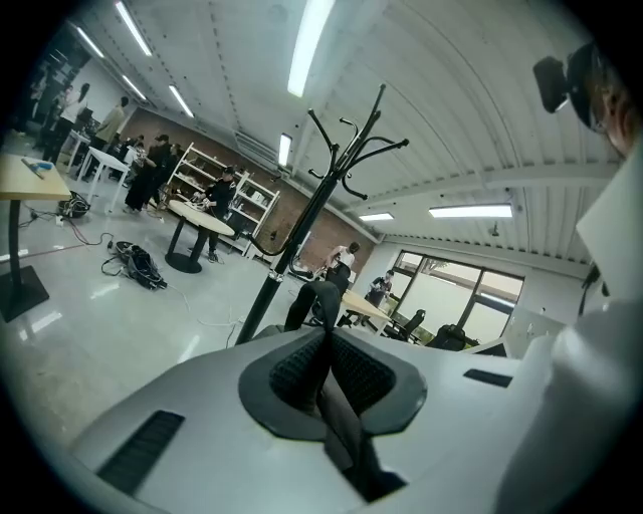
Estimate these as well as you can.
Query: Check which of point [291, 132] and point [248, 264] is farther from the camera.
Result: Point [248, 264] is deeper.
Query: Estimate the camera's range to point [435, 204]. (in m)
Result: Approximately 2.26 m.
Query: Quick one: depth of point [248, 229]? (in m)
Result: Around 3.73 m.
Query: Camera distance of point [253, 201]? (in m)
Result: I'd estimate 3.61 m.
